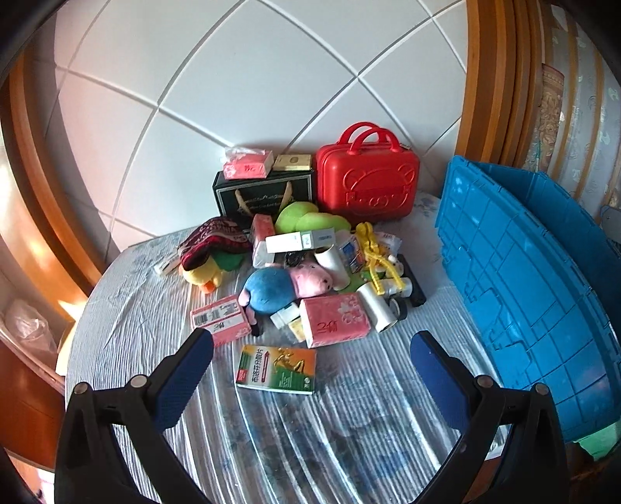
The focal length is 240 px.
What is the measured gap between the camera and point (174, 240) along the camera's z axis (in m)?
0.725

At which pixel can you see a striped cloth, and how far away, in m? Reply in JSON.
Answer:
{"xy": [311, 427], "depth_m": 0.345}

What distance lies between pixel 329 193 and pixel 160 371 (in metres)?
0.599

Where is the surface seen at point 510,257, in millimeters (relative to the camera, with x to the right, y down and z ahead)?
(328, -9, 290)

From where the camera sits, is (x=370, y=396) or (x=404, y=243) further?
(x=404, y=243)

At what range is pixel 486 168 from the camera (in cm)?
41.3

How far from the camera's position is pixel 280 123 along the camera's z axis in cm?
62.5

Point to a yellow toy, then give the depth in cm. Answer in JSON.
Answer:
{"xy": [375, 252], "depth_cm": 55.2}

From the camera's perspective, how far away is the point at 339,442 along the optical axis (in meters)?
0.321

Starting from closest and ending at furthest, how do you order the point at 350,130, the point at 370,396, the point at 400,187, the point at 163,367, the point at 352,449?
the point at 163,367 < the point at 352,449 < the point at 370,396 < the point at 350,130 < the point at 400,187

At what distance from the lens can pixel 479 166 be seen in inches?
16.21

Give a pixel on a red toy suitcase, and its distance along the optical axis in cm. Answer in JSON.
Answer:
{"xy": [367, 182], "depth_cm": 59.6}

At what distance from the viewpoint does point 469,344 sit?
42.4cm

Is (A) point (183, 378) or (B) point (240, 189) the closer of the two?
(A) point (183, 378)

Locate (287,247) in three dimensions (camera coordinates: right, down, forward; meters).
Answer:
(-0.046, -0.032, 0.494)

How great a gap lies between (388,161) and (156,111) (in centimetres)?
67.8

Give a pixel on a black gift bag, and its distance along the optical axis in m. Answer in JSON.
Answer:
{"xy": [264, 196], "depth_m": 0.633}

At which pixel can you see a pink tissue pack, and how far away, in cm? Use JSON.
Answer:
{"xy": [336, 319], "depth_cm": 43.4}

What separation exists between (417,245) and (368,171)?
0.261 meters

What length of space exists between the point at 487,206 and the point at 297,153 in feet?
1.899

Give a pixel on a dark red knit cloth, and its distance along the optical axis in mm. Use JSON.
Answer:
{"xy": [215, 240], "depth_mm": 498}

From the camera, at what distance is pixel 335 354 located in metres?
0.446

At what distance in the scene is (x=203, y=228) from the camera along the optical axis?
0.561 m
